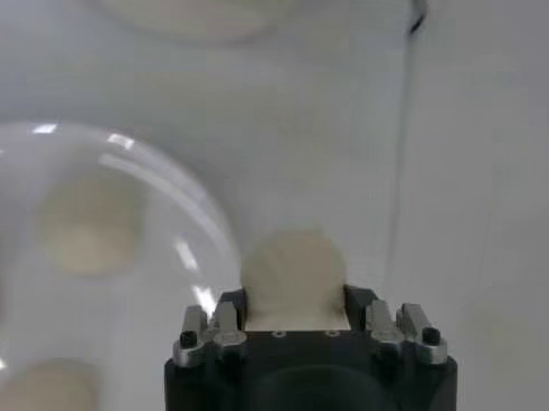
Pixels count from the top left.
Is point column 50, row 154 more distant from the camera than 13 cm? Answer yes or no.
Yes.
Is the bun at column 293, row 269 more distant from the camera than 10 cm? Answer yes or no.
Yes.
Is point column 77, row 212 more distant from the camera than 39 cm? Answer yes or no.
No.
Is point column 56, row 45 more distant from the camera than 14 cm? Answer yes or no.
Yes.
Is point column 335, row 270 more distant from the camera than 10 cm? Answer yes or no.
Yes.
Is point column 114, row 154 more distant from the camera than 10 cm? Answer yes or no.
Yes.
